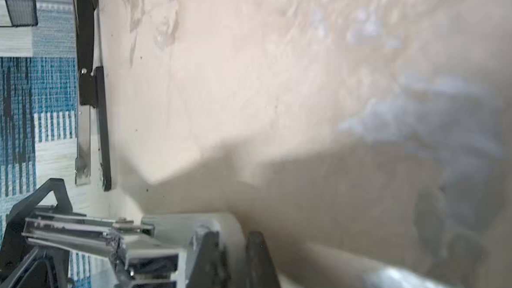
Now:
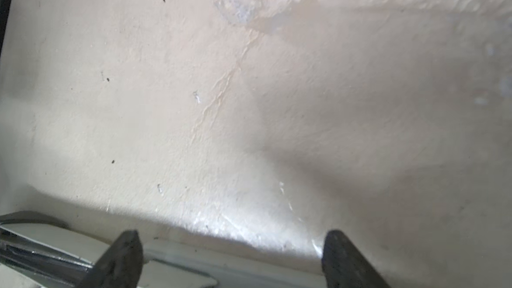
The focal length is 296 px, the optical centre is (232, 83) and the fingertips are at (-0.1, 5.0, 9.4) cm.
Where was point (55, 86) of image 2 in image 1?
[122, 152]
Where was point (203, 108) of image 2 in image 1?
[165, 120]
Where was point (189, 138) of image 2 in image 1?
[165, 148]
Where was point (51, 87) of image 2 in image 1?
[123, 153]
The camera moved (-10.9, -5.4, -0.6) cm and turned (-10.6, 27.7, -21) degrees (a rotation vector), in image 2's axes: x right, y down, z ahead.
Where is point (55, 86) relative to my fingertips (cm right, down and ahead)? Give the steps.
In image 1: (122, 152)
Lens distortion: small
With the camera's turn undone = (122, 152) rotated by (10.6, -27.7, 21) degrees = (-107, 18)
Disparity in x = -107 - 55 = -162 px
Pixels from centre = -107 - 232 = -339 px
Depth = (focal length * move right - pixels from centre * move ahead) / disparity = (296 * (-10.9) - (-339) * (-0.6)) / (-162) = (-3226.4 - 203.4) / (-162) = -3429.8 / (-162) = 21.2 cm
Right of the camera = (x - centre x) * depth / focal length = (55 - 232) * 21.2 / 296 = -12.7 cm
Down from the camera = (y - centre y) * depth / focal length = (86 - 83) * 21.2 / 296 = 0.2 cm
Offset = (right, down, depth) - fingertips = (-12.7, 0.2, 21.2) - (-0.1, 5.0, 9.4) = (-12.6, -4.8, 11.8) cm
If I closed now, would that point be between the fingertips? no
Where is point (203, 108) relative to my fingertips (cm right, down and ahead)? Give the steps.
In image 1: (165, 120)
Lens distortion: small
With the camera's turn undone = (165, 120) rotated by (10.6, -27.7, 21) degrees = (-19, 2)
Disparity in x = -19 - 203 = -222 px
Pixels from centre = -19 - 232 = -251 px
Depth = (focal length * move right - pixels from centre * move ahead) / disparity = (296 * (-10.9) - (-251) * (-0.6)) / (-222) = (-3226.4 - 150.6) / (-222) = -3377 / (-222) = 15.2 cm
Right of the camera = (x - centre x) * depth / focal length = (203 - 232) * 15.2 / 296 = -1.5 cm
Down from the camera = (y - centre y) * depth / focal length = (108 - 83) * 15.2 / 296 = 1.3 cm
Offset = (right, down, depth) - fingertips = (-1.5, 1.3, 15.2) - (-0.1, 5.0, 9.4) = (-1.4, -3.7, 5.8) cm
If I closed now, would that point be between the fingertips? no
